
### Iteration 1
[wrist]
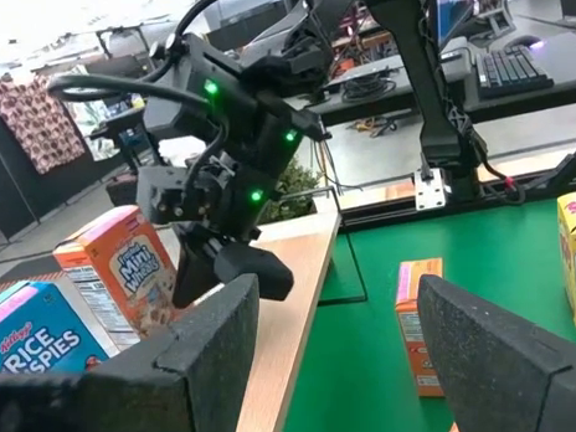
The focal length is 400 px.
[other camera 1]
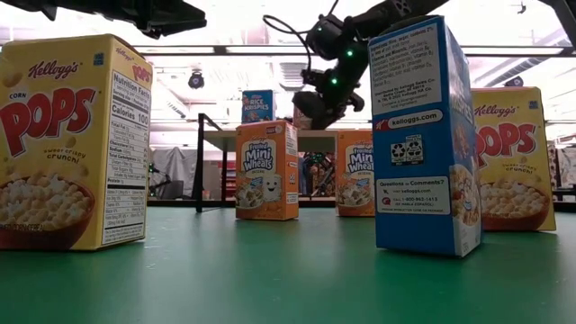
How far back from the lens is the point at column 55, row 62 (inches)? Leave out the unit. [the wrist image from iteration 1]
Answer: 183.3

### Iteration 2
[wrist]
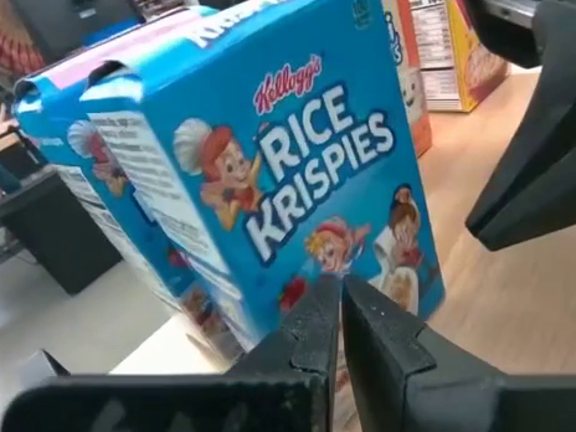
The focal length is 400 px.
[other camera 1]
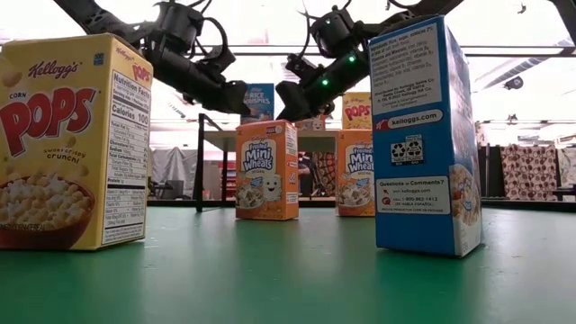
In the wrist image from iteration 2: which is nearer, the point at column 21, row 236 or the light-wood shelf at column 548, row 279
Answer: light-wood shelf at column 548, row 279

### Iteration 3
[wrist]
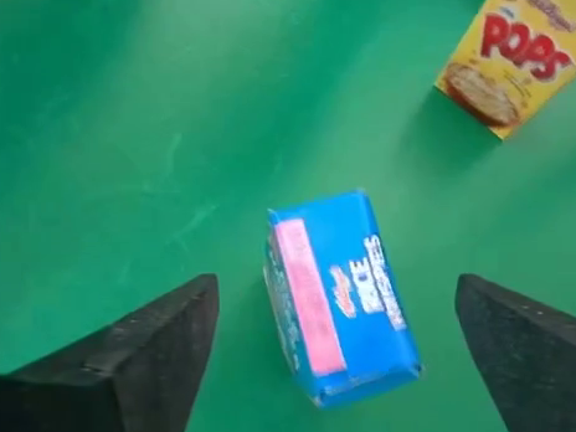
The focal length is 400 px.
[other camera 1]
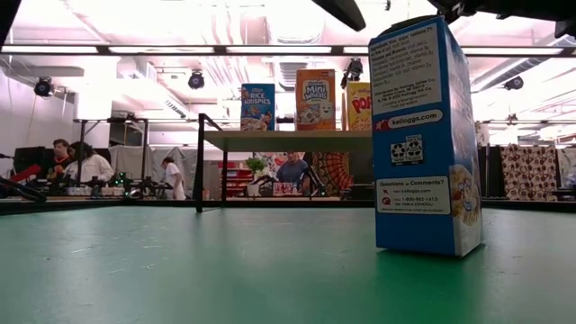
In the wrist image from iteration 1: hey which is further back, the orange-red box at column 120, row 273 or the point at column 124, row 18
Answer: point at column 124, row 18
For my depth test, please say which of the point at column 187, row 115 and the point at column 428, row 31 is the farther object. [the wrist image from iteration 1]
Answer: point at column 428, row 31
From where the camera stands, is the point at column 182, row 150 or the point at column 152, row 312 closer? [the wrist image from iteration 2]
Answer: point at column 182, row 150
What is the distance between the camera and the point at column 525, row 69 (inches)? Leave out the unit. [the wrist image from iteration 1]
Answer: 39.0
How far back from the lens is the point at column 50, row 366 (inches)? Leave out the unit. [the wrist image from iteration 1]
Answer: 10.6
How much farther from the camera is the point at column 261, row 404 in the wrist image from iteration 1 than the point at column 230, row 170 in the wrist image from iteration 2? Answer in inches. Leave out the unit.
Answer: 7.6
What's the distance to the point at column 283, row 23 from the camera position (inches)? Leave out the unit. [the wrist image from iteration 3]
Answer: 13.2
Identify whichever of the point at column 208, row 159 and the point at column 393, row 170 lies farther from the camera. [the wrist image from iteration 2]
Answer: point at column 393, row 170
